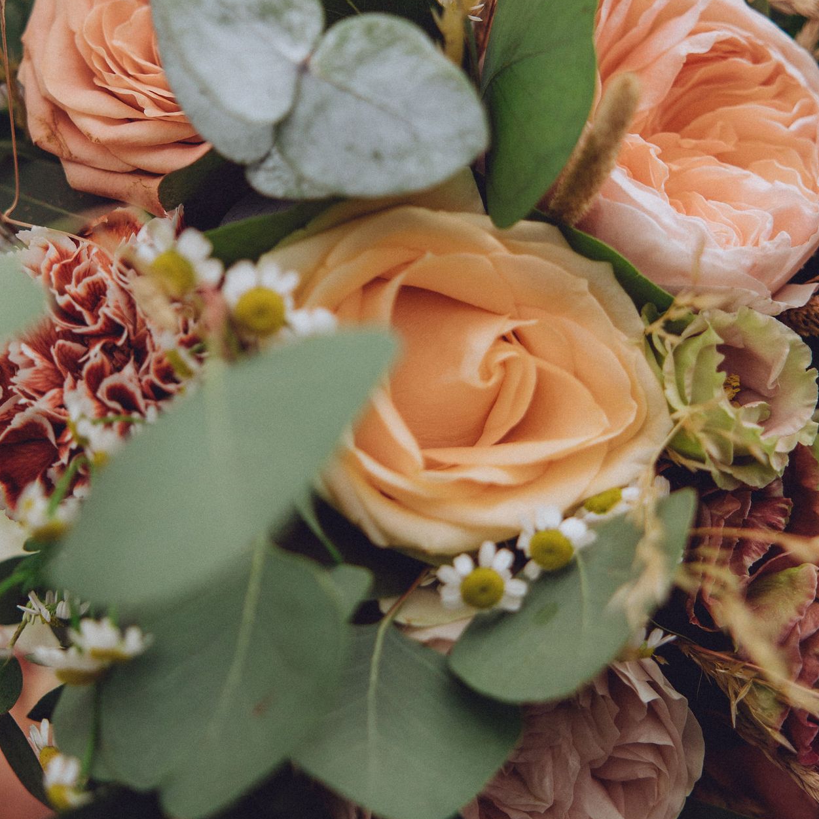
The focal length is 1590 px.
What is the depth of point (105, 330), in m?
0.332
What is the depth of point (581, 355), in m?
0.331
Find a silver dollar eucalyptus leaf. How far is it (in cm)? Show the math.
Location: (376, 116)
Endpoints: (250, 173), (463, 78)
Span in pixels = √((463 - 250)² + (173 - 78)²) = 233 px
Real span ≈ 4.3 cm
Distance from the camera = focal length × real span / span in pixels = 1590 × 4.3 / 233 = 29.3 cm
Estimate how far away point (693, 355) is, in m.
0.336
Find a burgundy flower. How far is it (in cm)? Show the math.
Location: (73, 369)
Endpoints: (12, 507), (114, 218)
Span in pixels = √((114 - 12)² + (507 - 218)²) = 306 px
Real span ≈ 6.4 cm
Distance from the camera = focal length × real span / span in pixels = 1590 × 6.4 / 306 = 33.3 cm
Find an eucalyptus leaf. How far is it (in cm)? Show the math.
Location: (217, 471)
Endpoints: (63, 589), (387, 336)
Span in pixels = √((387 - 63)² + (589 - 336)²) = 411 px
Real span ≈ 6.5 cm
Distance from the camera = focal length × real span / span in pixels = 1590 × 6.5 / 411 = 25.1 cm
